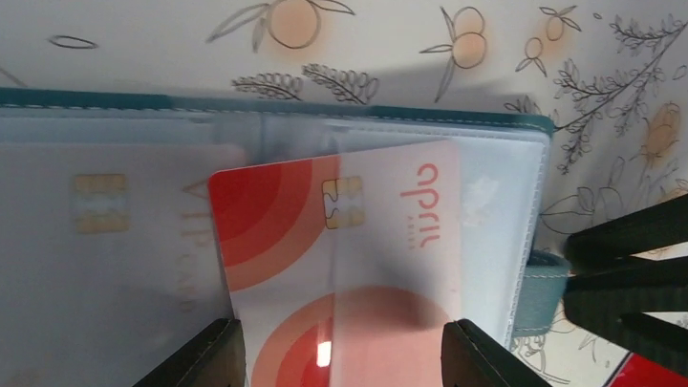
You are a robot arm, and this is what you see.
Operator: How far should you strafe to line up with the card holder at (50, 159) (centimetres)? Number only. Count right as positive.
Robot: -5.5
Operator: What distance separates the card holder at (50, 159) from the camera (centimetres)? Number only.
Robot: 7.6
